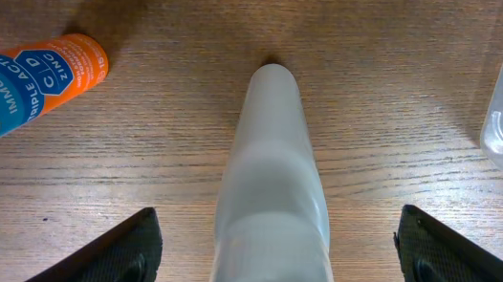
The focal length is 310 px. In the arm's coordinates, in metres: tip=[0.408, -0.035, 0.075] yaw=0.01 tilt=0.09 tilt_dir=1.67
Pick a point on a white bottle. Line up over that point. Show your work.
White bottle: pixel (272, 216)
Where the gripper would land: (281, 119)
Error right in the image ≈ -0.002 m
Error up in the image ≈ 0.014 m, after correcting for the viewing angle (in raw pixels, the point is below the landing spot)
Image right, in the arm's axes = (cos(yaw), sin(yaw)) = (cos(0.01), sin(0.01)) = (1.000, 0.010)
Image up, in the arm's axes = (-sin(yaw), cos(yaw)) = (-0.010, 1.000)
Move = error right · image right + error up · image up = -0.002 · (1.000, 0.010) + 0.014 · (-0.010, 1.000) = (-0.002, 0.014) m
Goal = tip + move = (0.408, -0.035) + (-0.002, 0.014) = (0.406, -0.021) m
Distance to move = √((-0.002)² + 0.014²) = 0.014 m
Lined up before the move (within 0.02 m)? 0.014 < 0.02, so yes
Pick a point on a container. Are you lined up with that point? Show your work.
Container: pixel (31, 75)
Where the gripper would land: (281, 119)
Error right in the image ≈ -0.093 m
Error up in the image ≈ 0.037 m
Image right, in the arm's axes = (cos(yaw), sin(yaw)) = (cos(0.01), sin(0.01)) = (1.000, 0.010)
Image up, in the arm's axes = (-sin(yaw), cos(yaw)) = (-0.010, 1.000)
Move = error right · image right + error up · image up = -0.093 · (1.000, 0.010) + 0.037 · (-0.010, 1.000) = (-0.093, 0.036) m
Goal = tip + move = (0.408, -0.035) + (-0.093, 0.036) = (0.315, 0.001) m
Distance to move = √((-0.093)² + 0.036²) = 0.100 m
Lined up (within 0.02 m)? 0.100 ≥ 0.02, so no
